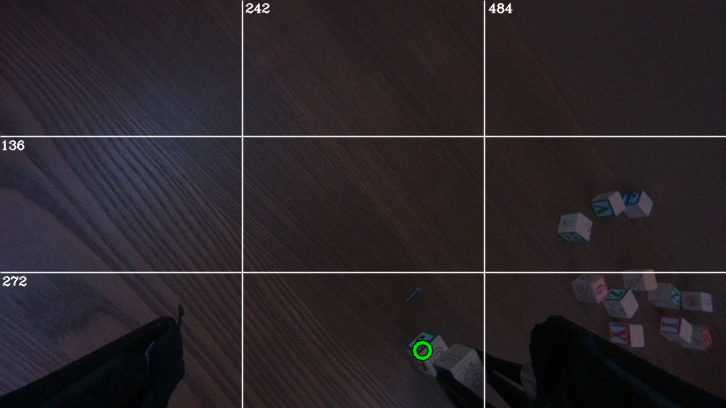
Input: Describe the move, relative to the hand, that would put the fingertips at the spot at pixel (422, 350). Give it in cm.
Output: right: 5.9 centimeters, down: 21.7 centimeters and forward: 19.3 centimeters
